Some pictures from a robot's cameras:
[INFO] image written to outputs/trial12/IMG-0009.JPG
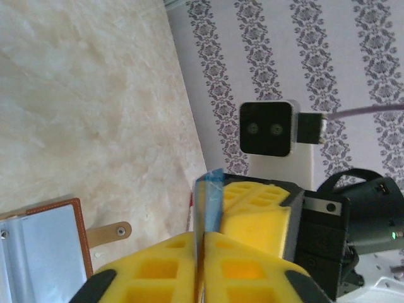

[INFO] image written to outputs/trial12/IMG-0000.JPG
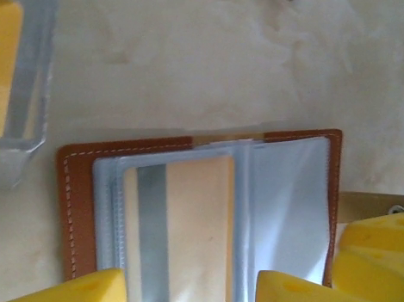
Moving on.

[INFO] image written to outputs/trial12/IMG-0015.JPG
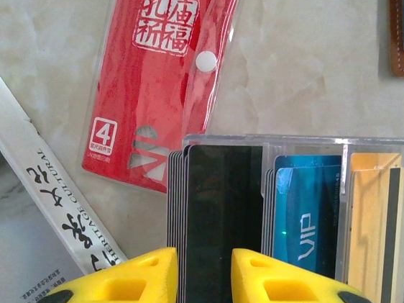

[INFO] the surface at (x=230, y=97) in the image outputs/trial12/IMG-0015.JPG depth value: 18 cm
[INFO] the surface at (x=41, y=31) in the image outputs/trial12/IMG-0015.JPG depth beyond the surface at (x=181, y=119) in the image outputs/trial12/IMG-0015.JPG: 3 cm
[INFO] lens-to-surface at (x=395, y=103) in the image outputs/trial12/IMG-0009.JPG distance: 59 cm
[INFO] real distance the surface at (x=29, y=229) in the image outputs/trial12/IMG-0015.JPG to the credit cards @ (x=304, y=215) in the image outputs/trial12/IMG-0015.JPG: 15 cm
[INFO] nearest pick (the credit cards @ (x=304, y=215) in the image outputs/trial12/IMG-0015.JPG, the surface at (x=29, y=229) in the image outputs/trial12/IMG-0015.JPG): the credit cards @ (x=304, y=215) in the image outputs/trial12/IMG-0015.JPG
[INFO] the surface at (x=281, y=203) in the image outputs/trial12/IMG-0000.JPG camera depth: 18 cm
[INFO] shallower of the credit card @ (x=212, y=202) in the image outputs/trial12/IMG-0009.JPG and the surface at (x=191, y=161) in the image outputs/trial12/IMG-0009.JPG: the credit card @ (x=212, y=202) in the image outputs/trial12/IMG-0009.JPG
